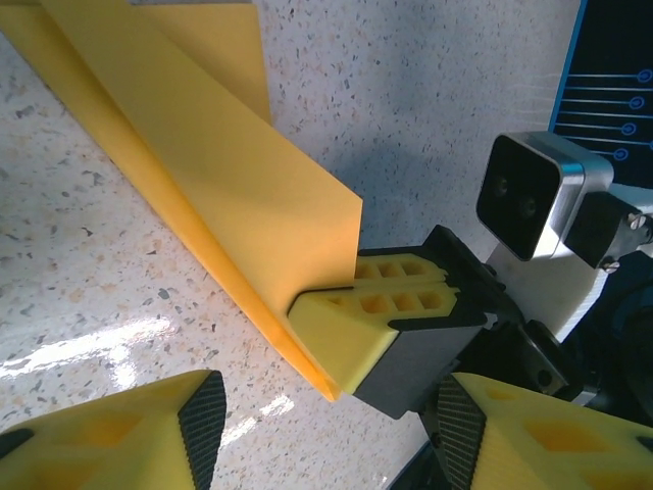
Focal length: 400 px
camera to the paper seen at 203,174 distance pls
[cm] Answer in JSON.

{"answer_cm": 10.8}

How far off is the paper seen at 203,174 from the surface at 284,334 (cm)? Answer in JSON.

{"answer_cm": 9.7}

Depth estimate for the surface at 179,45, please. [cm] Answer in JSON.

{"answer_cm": 11.8}

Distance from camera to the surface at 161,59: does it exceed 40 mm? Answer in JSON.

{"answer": true}

